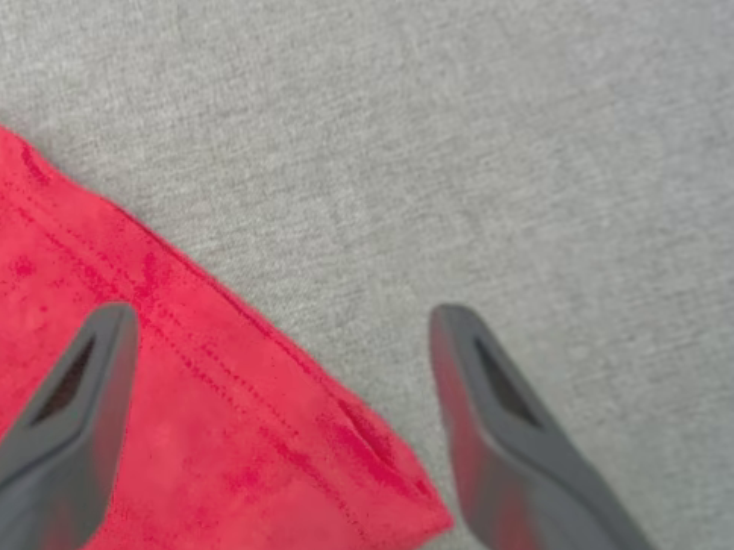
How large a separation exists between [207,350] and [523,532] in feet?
0.37

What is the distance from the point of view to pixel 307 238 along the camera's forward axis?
0.19 meters

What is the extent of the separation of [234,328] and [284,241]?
26 mm

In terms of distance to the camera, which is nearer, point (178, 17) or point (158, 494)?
point (158, 494)

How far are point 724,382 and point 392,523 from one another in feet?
0.27

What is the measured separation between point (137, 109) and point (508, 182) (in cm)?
10.3

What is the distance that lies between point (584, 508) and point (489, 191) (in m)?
0.12

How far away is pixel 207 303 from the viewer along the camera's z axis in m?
0.18

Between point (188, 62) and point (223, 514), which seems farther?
point (188, 62)

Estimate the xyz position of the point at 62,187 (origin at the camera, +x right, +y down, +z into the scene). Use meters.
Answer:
(-0.082, -0.024, 0.191)

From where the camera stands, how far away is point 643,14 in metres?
0.20

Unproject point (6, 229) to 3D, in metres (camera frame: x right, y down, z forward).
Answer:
(-0.096, -0.012, 0.187)

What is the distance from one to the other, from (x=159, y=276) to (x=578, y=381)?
103 millimetres

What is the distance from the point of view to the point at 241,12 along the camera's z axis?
0.693 feet

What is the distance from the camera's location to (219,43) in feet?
0.68

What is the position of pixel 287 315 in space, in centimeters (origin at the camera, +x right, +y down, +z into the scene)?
(-2.0, 1.0, 18.3)

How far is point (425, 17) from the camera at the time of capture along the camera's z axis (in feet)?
0.68

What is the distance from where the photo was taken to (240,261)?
187 millimetres

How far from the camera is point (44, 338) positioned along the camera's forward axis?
0.581 ft

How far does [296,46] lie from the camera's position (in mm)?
206
